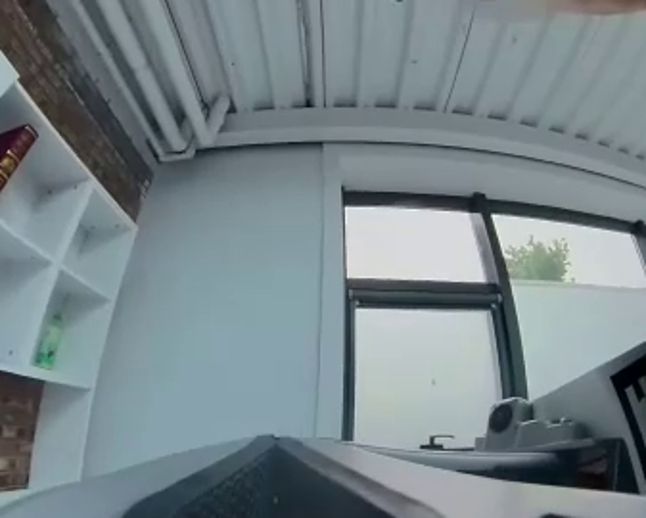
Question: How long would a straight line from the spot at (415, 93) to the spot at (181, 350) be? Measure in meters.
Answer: 1.864 m

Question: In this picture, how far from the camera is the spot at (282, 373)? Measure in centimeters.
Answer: 106.5 cm

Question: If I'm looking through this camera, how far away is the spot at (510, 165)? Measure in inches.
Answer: 66.6 in

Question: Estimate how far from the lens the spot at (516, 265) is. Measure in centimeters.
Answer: 171.3 cm

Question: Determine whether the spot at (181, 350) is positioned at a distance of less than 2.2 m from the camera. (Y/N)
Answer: Y

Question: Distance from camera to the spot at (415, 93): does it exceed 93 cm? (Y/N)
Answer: Y

